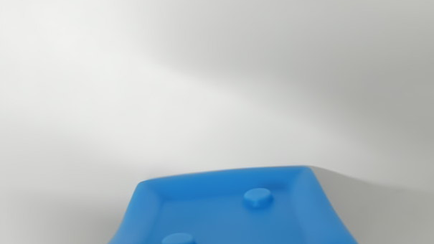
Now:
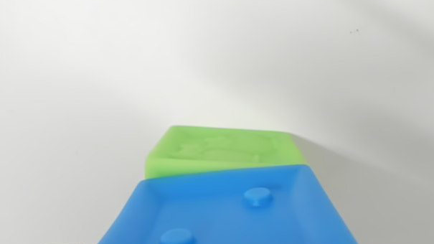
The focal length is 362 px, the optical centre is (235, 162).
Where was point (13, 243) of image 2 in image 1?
out of view
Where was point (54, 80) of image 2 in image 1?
out of view
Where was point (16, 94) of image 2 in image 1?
out of view
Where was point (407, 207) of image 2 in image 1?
out of view
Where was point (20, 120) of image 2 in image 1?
out of view
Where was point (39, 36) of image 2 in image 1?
out of view
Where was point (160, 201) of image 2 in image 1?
moved
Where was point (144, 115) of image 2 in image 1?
out of view
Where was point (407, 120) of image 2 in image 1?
out of view
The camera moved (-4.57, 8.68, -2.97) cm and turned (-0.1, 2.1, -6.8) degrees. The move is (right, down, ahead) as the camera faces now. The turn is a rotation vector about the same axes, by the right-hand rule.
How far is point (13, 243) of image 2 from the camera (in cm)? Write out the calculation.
Match in image 1: out of view, so can't triangulate
Depth ≈ 17.6 cm
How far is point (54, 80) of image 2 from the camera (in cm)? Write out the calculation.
Match in image 1: out of view, so can't triangulate
Depth ≈ 15.5 cm
